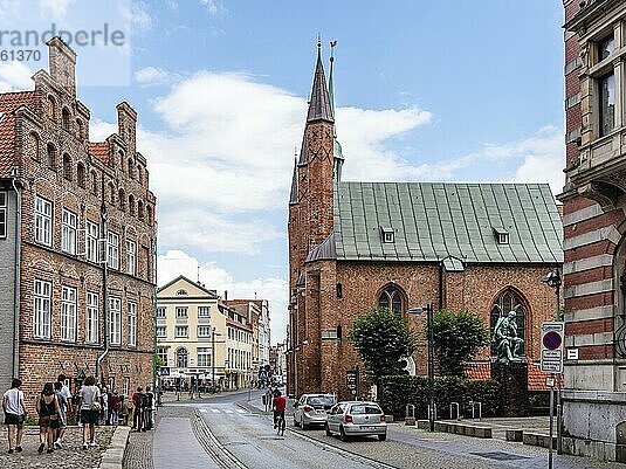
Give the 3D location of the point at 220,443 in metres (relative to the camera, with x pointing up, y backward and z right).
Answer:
(-6.55, -31.67, -2.89)

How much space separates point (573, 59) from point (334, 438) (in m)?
16.4

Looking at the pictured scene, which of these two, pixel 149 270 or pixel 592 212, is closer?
pixel 592 212

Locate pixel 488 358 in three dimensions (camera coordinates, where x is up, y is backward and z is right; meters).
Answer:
(-7.79, -63.74, 11.03)

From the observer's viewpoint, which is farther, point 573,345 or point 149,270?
point 149,270

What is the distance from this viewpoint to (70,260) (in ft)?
137

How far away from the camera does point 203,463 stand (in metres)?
23.7

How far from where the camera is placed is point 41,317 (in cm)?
3855

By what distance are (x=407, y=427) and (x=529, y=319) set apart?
78.5ft

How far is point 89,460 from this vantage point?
2123 centimetres

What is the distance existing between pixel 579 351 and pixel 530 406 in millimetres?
23768

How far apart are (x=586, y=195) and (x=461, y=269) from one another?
40538 millimetres

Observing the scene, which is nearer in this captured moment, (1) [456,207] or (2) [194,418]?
(2) [194,418]

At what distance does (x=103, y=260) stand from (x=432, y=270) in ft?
80.9

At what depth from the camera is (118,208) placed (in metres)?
49.6

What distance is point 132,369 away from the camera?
51.6 metres

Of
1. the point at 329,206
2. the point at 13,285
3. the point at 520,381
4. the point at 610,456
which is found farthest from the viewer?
the point at 329,206

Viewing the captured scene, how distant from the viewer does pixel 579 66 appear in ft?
81.3

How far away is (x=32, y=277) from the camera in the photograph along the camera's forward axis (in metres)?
37.3

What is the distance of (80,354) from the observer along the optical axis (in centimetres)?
4274

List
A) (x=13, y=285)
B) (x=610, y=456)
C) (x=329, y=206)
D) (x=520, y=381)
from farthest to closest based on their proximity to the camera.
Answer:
1. (x=329, y=206)
2. (x=520, y=381)
3. (x=13, y=285)
4. (x=610, y=456)

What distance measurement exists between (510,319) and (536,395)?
8.09 meters

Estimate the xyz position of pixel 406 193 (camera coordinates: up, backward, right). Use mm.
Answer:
(2830, -70051, 6468)
